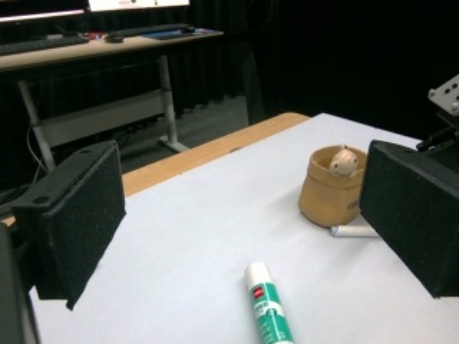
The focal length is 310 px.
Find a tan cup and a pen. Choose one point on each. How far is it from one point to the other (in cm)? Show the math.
Tan cup: pixel (329, 195), depth ≈ 36.4 cm
Pen: pixel (266, 293), depth ≈ 28.0 cm
Difference across the image ≈ 11.9 cm
Depth difference = 36.4 − 28.0 = 8.4 cm
Total distance = √(difference across the image² + depth difference²) = √(11.9² + 8.4²) = 14.6 cm
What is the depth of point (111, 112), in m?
1.82
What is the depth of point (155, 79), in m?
2.31
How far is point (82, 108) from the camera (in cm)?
204.7
